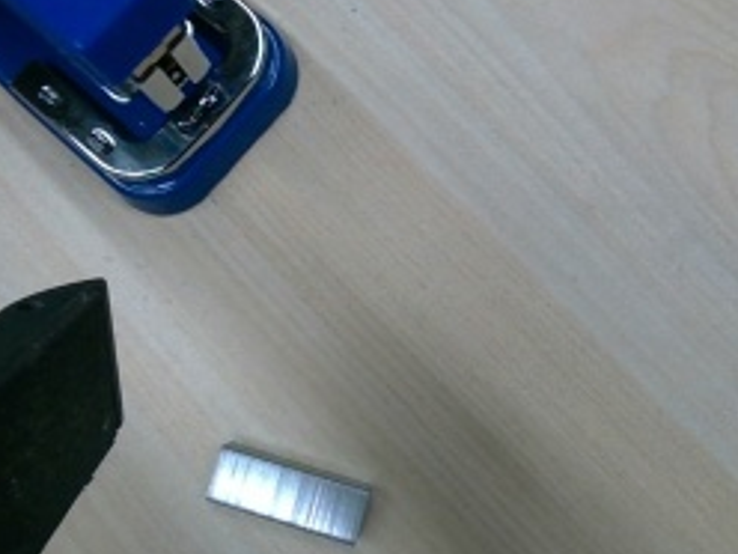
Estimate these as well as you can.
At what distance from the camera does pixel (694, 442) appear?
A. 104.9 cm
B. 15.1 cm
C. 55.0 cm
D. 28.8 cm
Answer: B
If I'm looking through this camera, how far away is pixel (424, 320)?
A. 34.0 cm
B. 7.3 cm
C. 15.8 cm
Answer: C
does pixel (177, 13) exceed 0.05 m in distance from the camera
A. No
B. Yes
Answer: B
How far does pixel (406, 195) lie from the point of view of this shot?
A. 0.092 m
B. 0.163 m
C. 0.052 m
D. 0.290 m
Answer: B
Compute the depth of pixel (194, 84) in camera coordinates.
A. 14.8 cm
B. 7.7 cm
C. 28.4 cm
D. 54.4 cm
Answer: A
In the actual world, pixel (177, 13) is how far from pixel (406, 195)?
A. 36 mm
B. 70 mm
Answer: B
